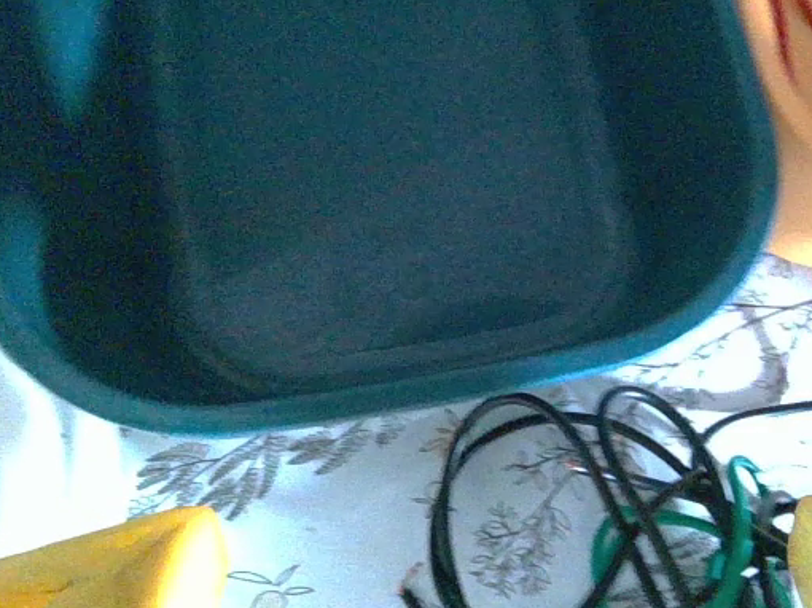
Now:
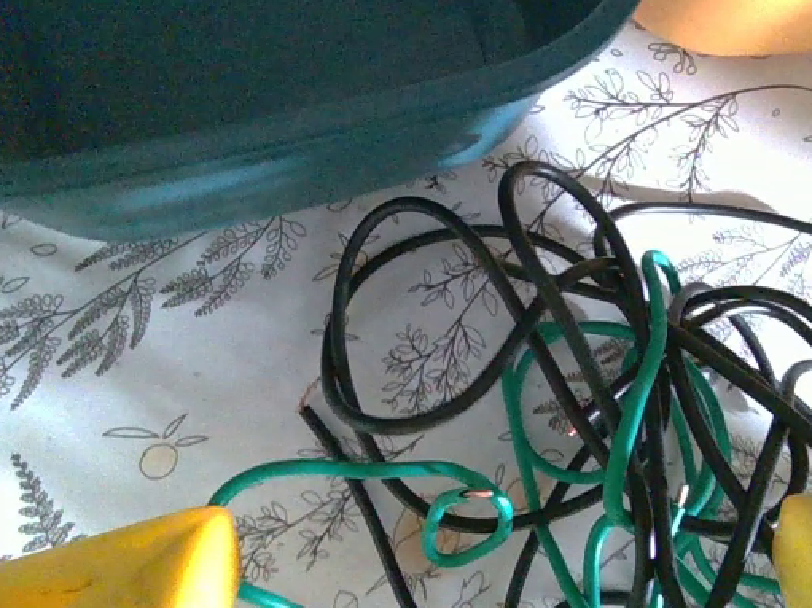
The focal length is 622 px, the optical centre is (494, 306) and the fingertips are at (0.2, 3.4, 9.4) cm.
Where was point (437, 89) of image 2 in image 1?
[548, 362]
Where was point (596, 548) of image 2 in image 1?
out of view
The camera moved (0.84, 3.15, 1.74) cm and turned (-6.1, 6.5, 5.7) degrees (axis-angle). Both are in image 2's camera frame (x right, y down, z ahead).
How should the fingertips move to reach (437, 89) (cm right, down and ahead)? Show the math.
Same point in image 1: (548, 362)
Lens distortion: small
With the camera's turn undone = (548, 362) rotated by (6.1, -6.5, -5.7) degrees = (479, 293)
Disparity in y = 293 − 89 = 204 px
Pixels from centre = 293 − 306 = -13 px
Depth = (focal length × move down − pixels from centre × move ahead) / disparity = (622 × 3.15 − (-13) × 1.74) / 204 = (1959.3 − (-22.62)) / 204 = 1981.92 / 204 = 9.7 cm
Right of the camera = (x − centre x) × depth / focal length = (437 − 494) × 9.7 / 622 = -0.9 cm
Down from the camera = (y − centre y) × depth / focal length = (89 − 306) × 9.7 / 622 = -3.4 cm
From the fingertips = (right, down, depth) − fingertips = (-0.9, -3.4, 9.7) − (0.2, 3.4, 9.4) = (-1.1, -6.8, 0.3) cm
Between the fingers? no
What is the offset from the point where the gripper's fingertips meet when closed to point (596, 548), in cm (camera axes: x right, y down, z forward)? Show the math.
Same point in image 1: out of view, so can't triangulate
Depth by eye ≈ 15.2 cm
Right of the camera = (x − centre x) × depth / focal length = (596 − 494) × 15.2 / 622 = 2.5 cm
Down from the camera = (y − centre y) × depth / focal length = (548 − 306) × 15.2 / 622 = 5.9 cm
From the fingertips = (right, down, depth) − fingertips = (2.5, 5.9, 15.2) − (0.2, 3.4, 9.4) = (2.3, 2.5, 5.8) cm
Between the fingers? no
